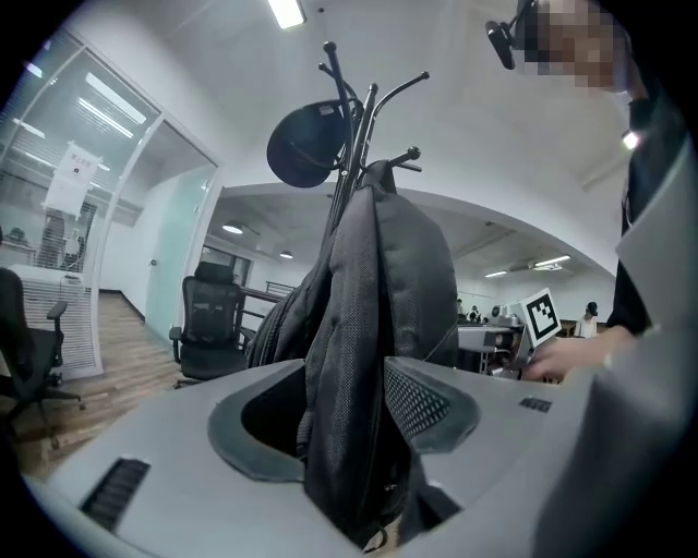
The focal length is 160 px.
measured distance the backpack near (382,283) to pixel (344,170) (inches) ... 10
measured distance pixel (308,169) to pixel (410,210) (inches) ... 9
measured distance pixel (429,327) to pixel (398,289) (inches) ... 2
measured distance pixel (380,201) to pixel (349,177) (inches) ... 6
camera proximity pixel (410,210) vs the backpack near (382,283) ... backpack near (382,283)
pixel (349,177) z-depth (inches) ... 11
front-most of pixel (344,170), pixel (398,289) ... pixel (398,289)
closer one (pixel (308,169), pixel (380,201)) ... pixel (380,201)
